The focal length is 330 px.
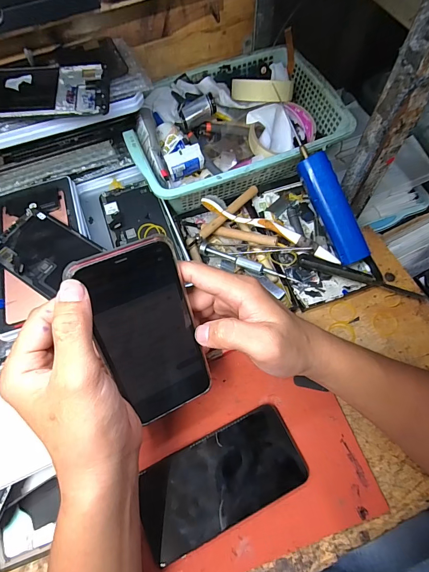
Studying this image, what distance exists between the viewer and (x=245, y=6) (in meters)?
0.403

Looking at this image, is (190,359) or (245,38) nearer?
(190,359)

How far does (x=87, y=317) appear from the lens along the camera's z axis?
7.98 inches

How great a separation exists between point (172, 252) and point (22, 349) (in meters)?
0.118

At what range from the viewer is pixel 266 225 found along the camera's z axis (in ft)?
1.302

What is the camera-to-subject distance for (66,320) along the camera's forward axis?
19.4cm

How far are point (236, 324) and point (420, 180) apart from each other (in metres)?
0.493

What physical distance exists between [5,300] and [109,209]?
0.515 feet

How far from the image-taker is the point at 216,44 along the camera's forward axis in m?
0.429

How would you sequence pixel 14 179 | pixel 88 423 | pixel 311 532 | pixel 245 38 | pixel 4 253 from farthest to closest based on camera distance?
pixel 245 38 → pixel 14 179 → pixel 4 253 → pixel 311 532 → pixel 88 423

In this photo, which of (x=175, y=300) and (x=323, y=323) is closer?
(x=175, y=300)

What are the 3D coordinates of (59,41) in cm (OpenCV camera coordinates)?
(-16.7, -26.3, 35.1)

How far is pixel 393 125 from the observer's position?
29.5 centimetres

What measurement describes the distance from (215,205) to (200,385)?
0.708ft

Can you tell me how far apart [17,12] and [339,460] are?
48.4 cm

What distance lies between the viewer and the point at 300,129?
44.8 centimetres

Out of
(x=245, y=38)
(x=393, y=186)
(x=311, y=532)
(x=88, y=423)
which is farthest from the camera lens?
(x=393, y=186)

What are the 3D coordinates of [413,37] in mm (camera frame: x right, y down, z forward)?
(149, -186, 245)

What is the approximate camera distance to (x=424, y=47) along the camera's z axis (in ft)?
0.788

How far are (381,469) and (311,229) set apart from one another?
273mm

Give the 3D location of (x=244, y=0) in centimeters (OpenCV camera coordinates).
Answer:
(3.6, -34.8, 39.7)

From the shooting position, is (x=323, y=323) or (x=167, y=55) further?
(x=167, y=55)

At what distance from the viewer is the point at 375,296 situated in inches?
15.08
